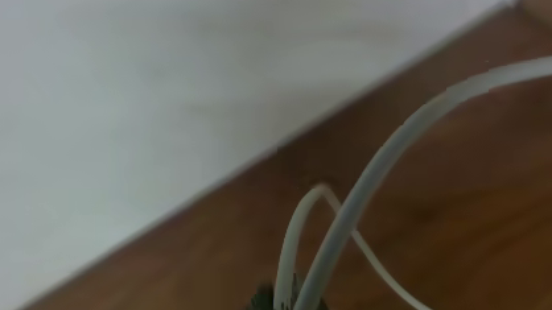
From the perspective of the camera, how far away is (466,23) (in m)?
0.36

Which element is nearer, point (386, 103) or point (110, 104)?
point (110, 104)

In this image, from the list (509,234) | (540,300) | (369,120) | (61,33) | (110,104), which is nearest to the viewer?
(61,33)

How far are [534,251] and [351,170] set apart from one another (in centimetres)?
13.1

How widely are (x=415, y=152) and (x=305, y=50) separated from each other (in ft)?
0.38

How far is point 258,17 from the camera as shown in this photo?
0.24m

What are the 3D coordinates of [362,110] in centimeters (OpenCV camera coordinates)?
(7.0, -3.6, 35.1)

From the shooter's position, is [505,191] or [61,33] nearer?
[61,33]

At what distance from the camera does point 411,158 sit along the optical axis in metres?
0.32

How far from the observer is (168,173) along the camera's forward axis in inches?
11.85

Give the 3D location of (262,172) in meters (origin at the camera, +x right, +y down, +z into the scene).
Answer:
(-0.011, 0.014, 0.342)

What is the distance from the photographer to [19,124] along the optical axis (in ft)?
0.70

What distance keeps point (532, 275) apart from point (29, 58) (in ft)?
1.01

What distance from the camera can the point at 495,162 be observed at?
0.31m

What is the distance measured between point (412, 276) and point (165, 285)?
175 mm

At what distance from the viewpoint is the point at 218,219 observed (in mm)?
329

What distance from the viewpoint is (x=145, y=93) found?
24.1 cm
